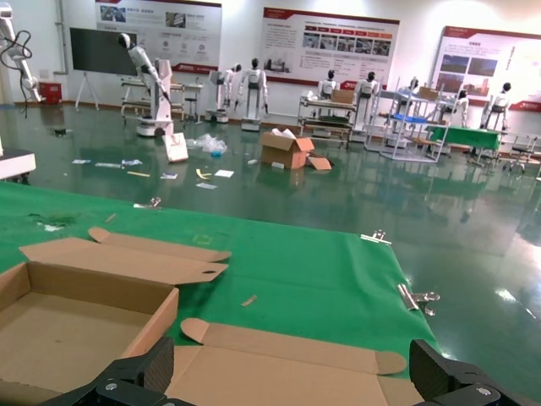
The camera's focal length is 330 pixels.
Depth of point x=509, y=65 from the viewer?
That's 5701 mm.

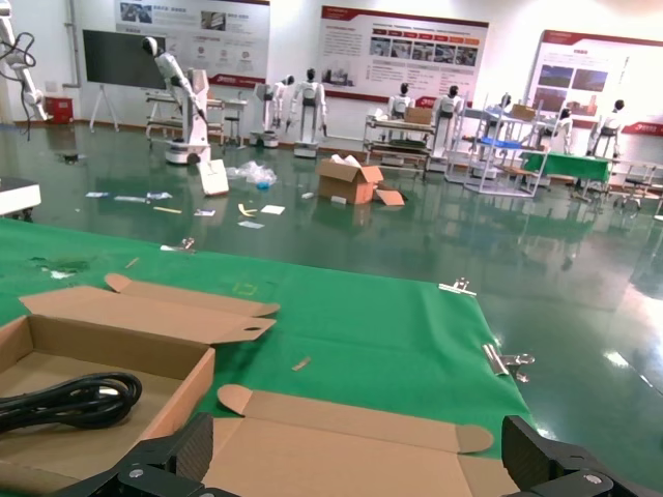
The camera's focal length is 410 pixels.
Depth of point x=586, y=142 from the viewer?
That's 5971 mm.

